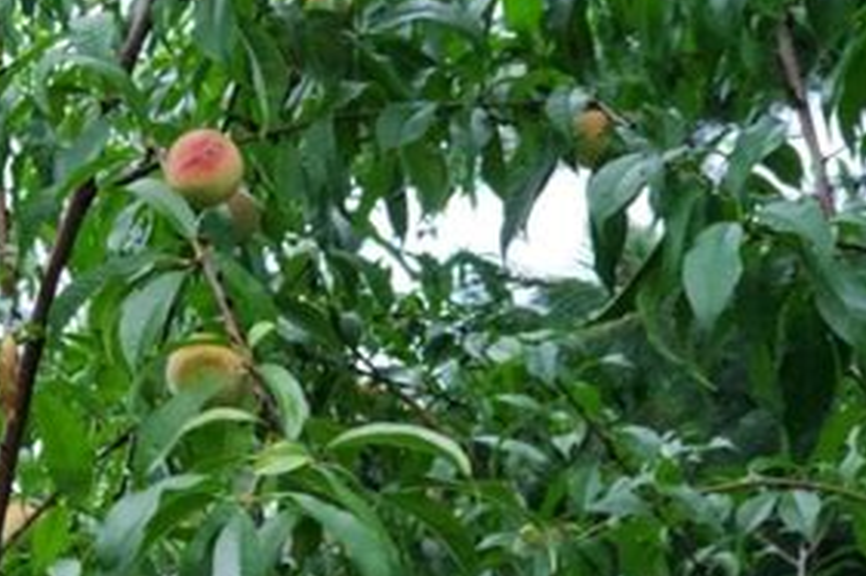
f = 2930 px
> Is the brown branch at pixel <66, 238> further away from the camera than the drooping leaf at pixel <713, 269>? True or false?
True.
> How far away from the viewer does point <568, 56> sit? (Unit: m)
About 2.430m.
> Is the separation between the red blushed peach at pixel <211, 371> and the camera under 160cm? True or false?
False.
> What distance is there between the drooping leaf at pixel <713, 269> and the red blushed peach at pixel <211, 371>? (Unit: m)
About 0.347m.
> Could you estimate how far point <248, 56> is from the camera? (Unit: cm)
About 233.8cm.
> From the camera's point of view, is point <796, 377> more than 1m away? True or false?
True.
